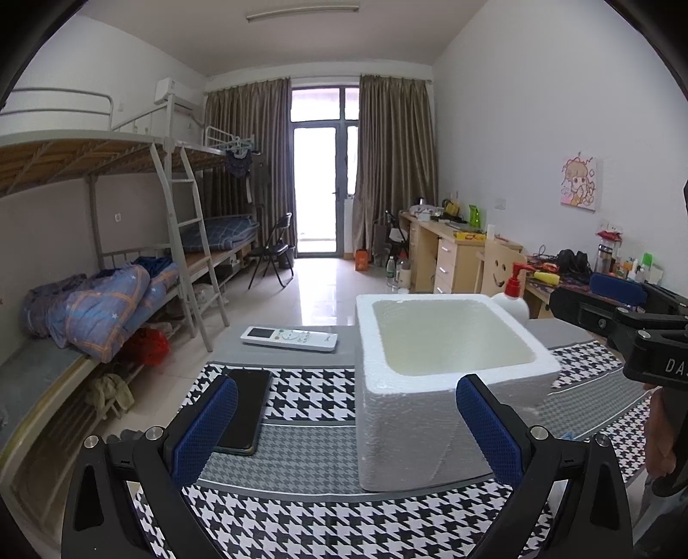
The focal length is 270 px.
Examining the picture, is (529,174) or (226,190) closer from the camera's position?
(529,174)

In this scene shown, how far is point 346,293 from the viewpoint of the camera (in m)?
2.638

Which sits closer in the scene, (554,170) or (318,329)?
(318,329)

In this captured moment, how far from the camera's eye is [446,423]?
0.592ft

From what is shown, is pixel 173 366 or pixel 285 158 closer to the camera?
pixel 173 366

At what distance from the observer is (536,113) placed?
1085mm

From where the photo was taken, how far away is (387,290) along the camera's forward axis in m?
2.694

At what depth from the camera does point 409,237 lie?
9.277 ft

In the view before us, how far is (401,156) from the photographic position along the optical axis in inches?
122.91

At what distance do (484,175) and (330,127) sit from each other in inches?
88.54

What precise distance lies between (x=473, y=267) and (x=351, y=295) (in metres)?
1.268

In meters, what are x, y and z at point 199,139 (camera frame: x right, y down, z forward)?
(-2.136, -2.336, 2.901)

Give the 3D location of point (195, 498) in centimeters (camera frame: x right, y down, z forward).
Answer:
(-16.7, 21.9, 19.4)

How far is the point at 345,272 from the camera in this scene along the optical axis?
320.4cm

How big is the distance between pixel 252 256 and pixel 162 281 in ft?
5.493

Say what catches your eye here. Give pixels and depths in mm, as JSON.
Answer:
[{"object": "desk", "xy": [301, 456], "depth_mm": 271}]

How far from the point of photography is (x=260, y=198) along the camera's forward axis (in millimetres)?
3149

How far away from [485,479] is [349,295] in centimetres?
235.6
